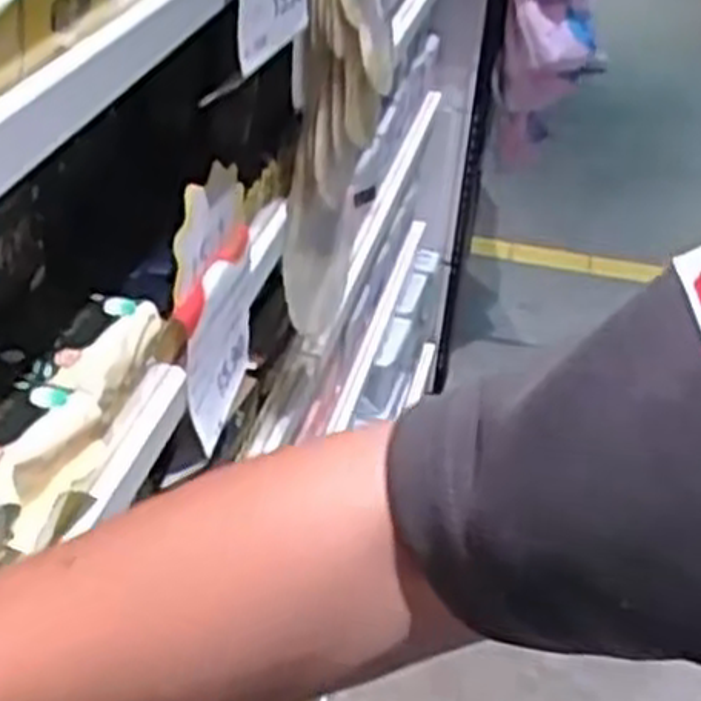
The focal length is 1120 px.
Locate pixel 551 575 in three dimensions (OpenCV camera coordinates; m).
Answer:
(0.050, 0.056, 0.282)

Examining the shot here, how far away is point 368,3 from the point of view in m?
0.897

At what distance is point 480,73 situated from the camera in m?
2.144

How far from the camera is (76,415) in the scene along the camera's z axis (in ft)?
1.853

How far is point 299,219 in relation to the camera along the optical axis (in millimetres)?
972

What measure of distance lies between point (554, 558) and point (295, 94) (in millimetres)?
663

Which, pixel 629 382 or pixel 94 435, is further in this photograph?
pixel 94 435

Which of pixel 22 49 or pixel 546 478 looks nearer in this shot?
pixel 546 478

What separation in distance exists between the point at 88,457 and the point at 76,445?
0.022 meters

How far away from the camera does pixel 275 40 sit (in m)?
0.721

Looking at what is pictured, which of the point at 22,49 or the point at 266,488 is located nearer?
the point at 266,488

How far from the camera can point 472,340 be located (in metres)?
2.846

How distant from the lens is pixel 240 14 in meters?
0.667

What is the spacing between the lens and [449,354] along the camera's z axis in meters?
2.730

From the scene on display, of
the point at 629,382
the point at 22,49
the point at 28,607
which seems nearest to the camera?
the point at 629,382

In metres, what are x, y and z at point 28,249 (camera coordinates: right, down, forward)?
(-0.184, -0.057, 0.627)

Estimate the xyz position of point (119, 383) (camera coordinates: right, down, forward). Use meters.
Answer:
(-0.129, 0.018, 0.614)

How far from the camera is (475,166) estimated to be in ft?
7.651

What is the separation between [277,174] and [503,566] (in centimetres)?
67.5

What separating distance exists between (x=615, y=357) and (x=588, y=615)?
66 millimetres

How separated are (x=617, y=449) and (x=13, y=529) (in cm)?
34.2

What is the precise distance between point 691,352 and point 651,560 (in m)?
0.051

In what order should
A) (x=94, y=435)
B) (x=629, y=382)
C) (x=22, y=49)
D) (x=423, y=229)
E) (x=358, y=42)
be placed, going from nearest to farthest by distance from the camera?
1. (x=629, y=382)
2. (x=22, y=49)
3. (x=94, y=435)
4. (x=358, y=42)
5. (x=423, y=229)
